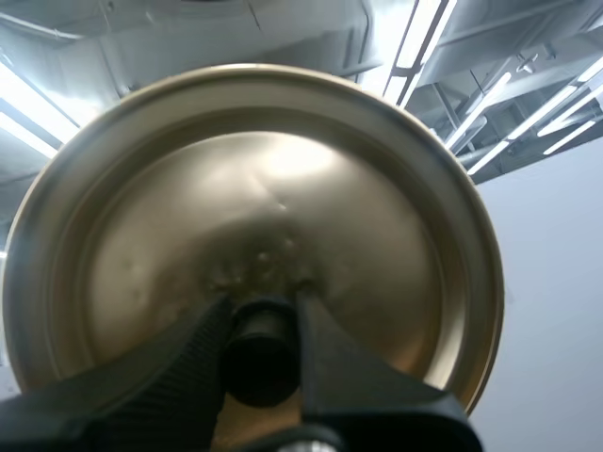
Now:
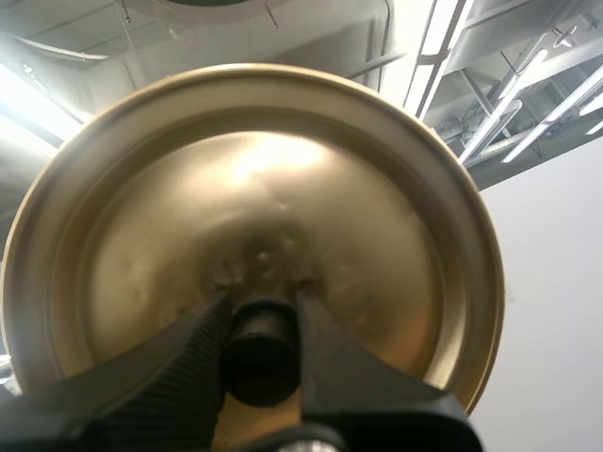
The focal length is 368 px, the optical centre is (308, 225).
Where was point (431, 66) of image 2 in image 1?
[405, 78]
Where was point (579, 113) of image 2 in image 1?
[537, 134]
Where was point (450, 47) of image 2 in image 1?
[423, 62]
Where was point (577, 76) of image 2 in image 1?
[537, 99]
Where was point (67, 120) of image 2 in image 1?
[37, 99]
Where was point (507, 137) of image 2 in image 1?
[471, 150]
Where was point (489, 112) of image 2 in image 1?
[456, 126]
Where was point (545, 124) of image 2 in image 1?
[507, 142]
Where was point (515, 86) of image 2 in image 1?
[481, 103]
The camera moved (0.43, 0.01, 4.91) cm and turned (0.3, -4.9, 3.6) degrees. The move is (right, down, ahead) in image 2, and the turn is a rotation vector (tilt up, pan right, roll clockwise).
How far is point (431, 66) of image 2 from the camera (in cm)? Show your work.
In image 1: (405, 78)
Lens distortion: small
Without the rotation = (405, 78) rotated by (-0.3, 4.9, -3.6) degrees = (430, 70)
Disparity in y = 70 - 66 = 4 px, too small to triangulate
Depth ≈ 198.1 cm
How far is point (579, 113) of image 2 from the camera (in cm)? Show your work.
In image 1: (537, 134)
Lens distortion: small
Without the rotation = (537, 134) rotated by (-0.3, 4.9, -3.6) degrees = (576, 115)
Disparity in x = 576 - 579 = -3 px, too small to triangulate
Depth ≈ 389.3 cm
